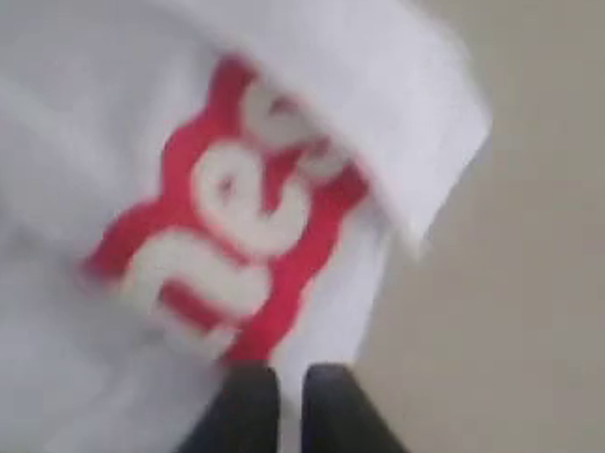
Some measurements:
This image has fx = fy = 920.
distance camera the surface at (596, 435)
Give it in cm.
42.9 cm.

So how far away from us is the surface at (544, 55) in this picture in cm?
47.5 cm from the camera.

depth from camera for the surface at (442, 255)
Give it in cm.
It's 43.5 cm away.

At what distance from the camera does the surface at (502, 412) appear in cm?
That's 42.2 cm.

I need to know: is the surface at (540, 145) over 30 cm from the camera? Reply YES or NO.
YES

